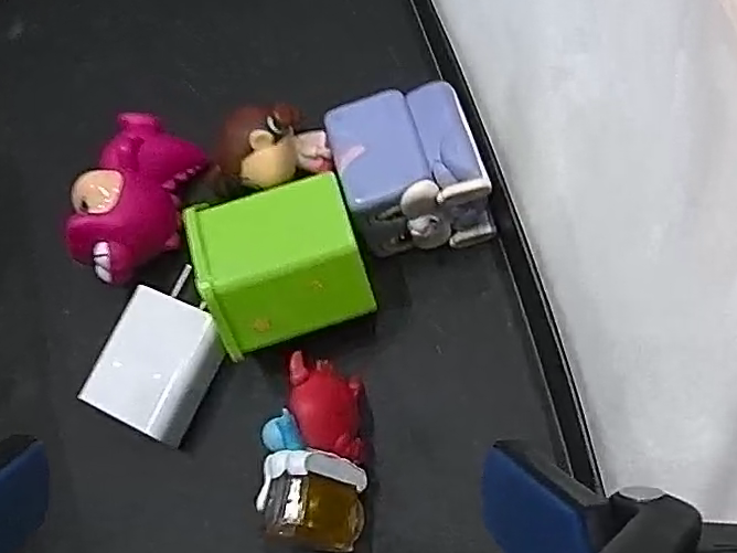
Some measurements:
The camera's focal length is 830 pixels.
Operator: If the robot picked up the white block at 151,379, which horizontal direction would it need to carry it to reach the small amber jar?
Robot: right
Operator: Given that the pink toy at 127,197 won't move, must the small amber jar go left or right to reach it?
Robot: left
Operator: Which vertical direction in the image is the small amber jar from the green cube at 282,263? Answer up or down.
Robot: down
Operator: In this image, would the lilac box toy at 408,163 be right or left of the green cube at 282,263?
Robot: right
